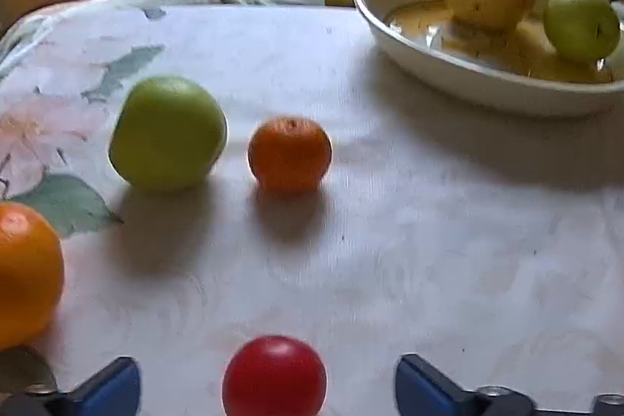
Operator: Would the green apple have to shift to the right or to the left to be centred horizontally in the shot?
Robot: Right
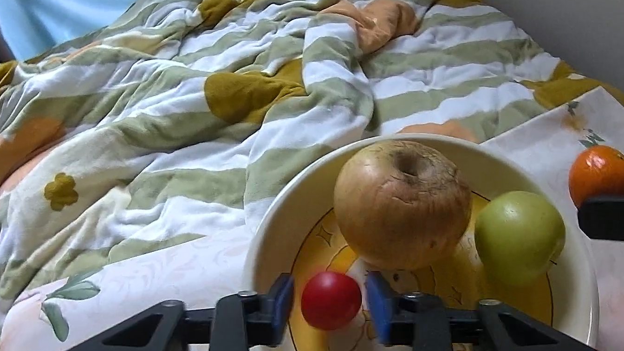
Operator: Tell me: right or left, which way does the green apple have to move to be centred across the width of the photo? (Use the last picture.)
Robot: Left
